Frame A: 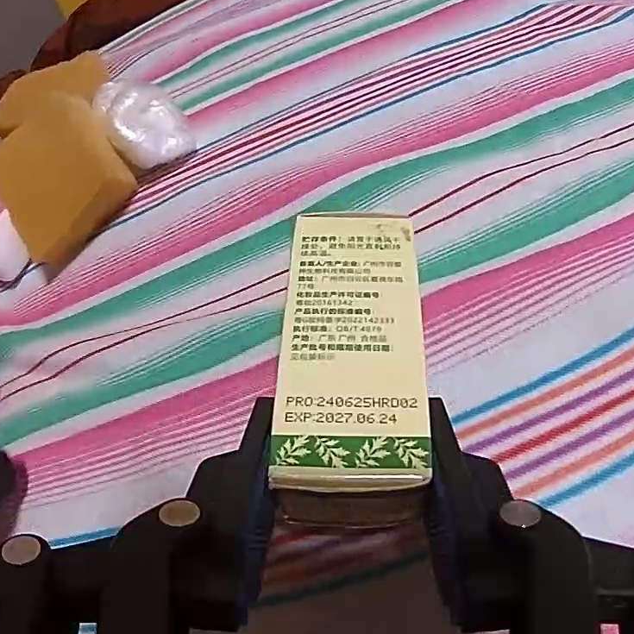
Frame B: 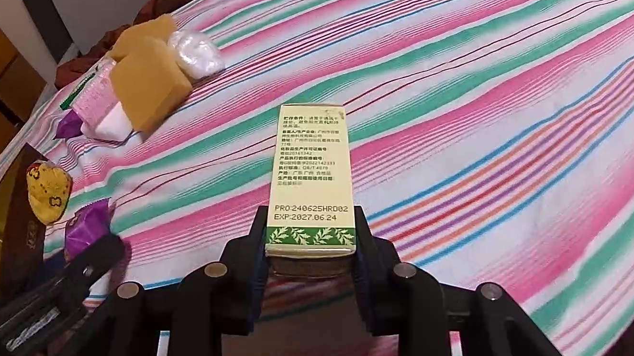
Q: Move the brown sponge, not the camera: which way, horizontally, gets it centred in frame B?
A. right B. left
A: A
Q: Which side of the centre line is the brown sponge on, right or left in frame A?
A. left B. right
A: A
